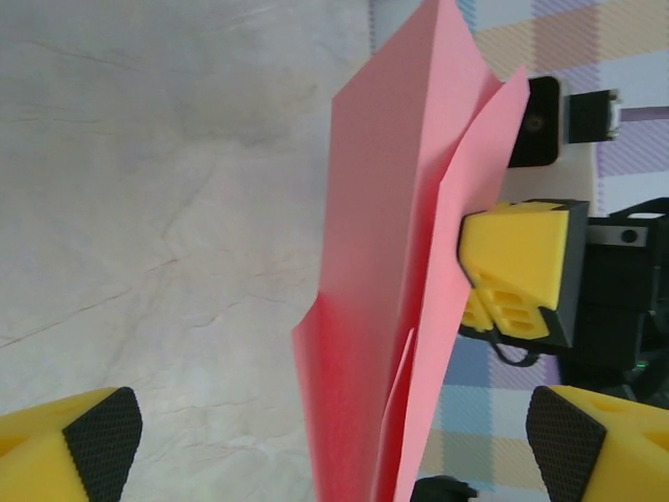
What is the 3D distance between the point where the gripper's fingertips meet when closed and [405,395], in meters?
0.04

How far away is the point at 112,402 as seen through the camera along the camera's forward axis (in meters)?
0.08

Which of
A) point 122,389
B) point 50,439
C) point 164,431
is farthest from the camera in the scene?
point 164,431

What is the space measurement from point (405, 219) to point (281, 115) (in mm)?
294

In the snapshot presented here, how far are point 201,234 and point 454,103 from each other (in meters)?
0.20

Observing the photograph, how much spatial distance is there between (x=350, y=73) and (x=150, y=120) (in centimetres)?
40.8

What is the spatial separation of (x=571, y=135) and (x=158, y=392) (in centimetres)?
25.7

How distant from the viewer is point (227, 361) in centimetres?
29.8

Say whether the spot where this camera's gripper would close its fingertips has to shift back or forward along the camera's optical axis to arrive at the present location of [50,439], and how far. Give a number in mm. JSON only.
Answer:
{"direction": "back", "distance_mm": 26}

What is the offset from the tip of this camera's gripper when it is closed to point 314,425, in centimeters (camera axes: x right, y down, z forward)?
(-0.6, 2.6, 5.2)

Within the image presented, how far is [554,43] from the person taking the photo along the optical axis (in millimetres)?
624

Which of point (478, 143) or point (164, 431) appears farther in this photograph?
point (164, 431)

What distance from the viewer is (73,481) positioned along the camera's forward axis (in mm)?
72

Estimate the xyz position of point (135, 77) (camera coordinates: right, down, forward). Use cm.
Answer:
(-10.8, -9.8, 22.8)

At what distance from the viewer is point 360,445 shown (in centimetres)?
13.1

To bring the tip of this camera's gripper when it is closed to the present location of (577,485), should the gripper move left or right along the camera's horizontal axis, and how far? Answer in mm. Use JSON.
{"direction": "right", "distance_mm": 46}

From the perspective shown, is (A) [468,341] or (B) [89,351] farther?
(A) [468,341]

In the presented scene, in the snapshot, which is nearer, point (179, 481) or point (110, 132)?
point (110, 132)

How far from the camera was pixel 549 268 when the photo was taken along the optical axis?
13.1cm

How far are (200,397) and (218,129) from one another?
7.37 inches

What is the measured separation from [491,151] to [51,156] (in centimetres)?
18.8

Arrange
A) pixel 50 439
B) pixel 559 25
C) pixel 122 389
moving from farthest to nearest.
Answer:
pixel 559 25 → pixel 122 389 → pixel 50 439

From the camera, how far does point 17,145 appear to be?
170 millimetres

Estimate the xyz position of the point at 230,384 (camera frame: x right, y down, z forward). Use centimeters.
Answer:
(-7.2, 9.6, 30.0)

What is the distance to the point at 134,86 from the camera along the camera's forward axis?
22.7 centimetres

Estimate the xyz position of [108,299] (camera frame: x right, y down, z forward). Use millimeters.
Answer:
(-113, 24, 208)

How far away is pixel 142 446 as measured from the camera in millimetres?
225
